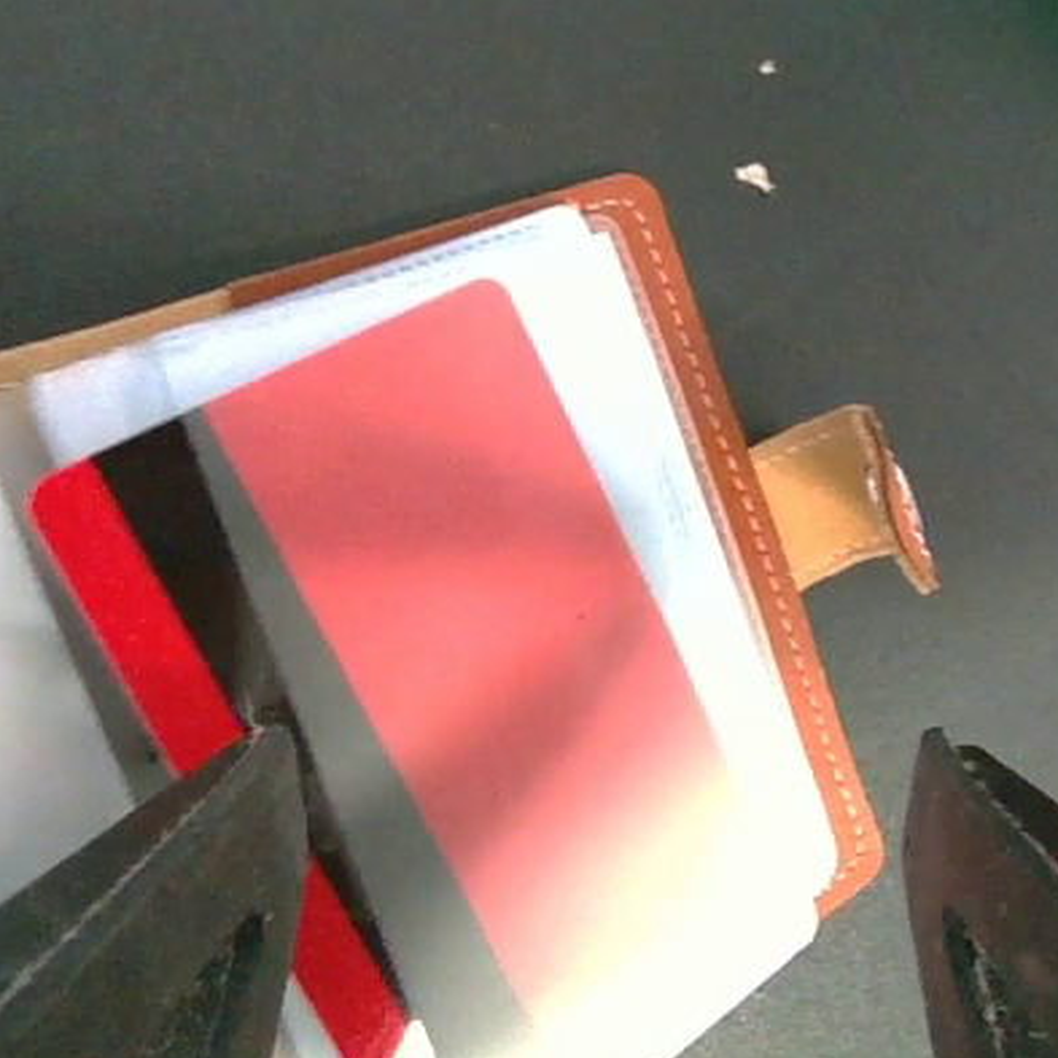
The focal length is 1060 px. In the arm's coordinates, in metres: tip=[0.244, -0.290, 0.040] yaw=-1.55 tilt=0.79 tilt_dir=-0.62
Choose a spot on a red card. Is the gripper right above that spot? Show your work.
Red card: at (450, 617)
Going straight down, the gripper lands at: (511, 768)
Error right in the image ≈ -0.008 m
Error up in the image ≈ 0.016 m
Image right, in the arm's axes = (cos(yaw), sin(yaw)) = (cos(-1.55), sin(-1.55)) = (0.021, -1.000)
Image up, in the arm's axes = (-sin(yaw), cos(yaw)) = (1.000, 0.021)
Move = error right × image right + error up × image up = -0.008 × (0.021, -1.000) + 0.016 × (1.000, 0.021) = (0.016, 0.008) m
Goal = tip + move = (0.244, -0.290) + (0.016, 0.008) = (0.260, -0.282) m
Distance to move = √(0.016² + 0.008²) = 0.018 m
Lined up (within 0.02 m)? 0.018 < 0.02, so yes
